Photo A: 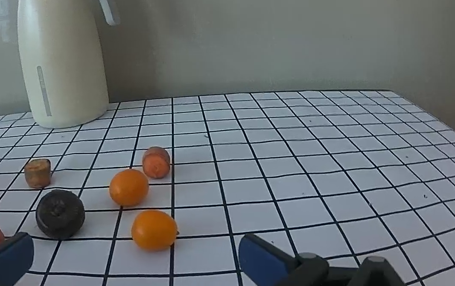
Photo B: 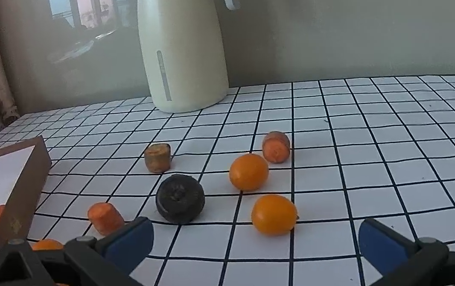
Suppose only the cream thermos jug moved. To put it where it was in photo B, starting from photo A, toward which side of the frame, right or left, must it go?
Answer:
right
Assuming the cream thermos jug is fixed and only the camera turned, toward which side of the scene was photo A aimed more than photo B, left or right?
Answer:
right
